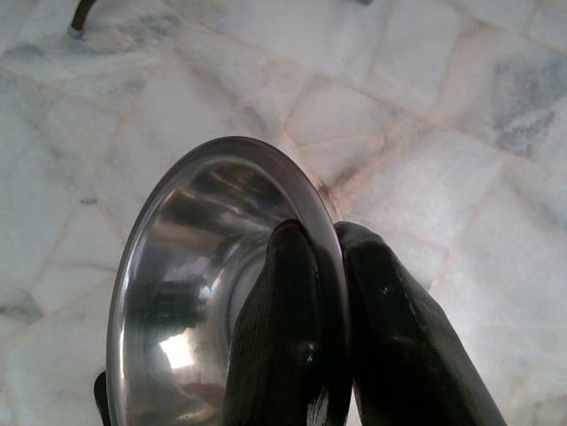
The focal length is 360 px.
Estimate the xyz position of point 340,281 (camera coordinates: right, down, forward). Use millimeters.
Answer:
(12, 15, 70)

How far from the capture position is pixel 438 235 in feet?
2.245

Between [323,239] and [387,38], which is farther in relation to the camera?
[387,38]

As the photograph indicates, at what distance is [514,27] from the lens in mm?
777

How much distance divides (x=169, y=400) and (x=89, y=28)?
36.82 inches

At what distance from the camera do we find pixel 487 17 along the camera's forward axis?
785mm

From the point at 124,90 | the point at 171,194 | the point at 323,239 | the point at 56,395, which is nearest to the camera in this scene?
the point at 323,239

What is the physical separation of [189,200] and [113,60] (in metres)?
0.815

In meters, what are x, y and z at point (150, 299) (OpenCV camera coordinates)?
(-0.061, 0.042, 0.164)

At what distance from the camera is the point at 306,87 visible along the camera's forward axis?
29.64 inches

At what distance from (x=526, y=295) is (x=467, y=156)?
285mm

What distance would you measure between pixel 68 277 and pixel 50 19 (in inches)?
24.12

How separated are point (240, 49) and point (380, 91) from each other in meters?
0.319

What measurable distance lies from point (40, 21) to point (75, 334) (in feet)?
2.371

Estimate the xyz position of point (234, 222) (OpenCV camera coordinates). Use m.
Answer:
(-0.021, 0.007, 0.158)

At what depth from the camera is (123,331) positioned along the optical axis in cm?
15.7

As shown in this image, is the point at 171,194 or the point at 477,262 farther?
the point at 477,262

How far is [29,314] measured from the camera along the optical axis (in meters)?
0.698

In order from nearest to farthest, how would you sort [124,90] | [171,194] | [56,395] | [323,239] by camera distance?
[323,239] < [171,194] < [56,395] < [124,90]

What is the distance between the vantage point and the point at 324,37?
30.60 inches

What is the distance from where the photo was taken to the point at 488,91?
0.737 m

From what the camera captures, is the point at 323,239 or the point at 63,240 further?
the point at 63,240

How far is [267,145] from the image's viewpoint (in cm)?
10.7
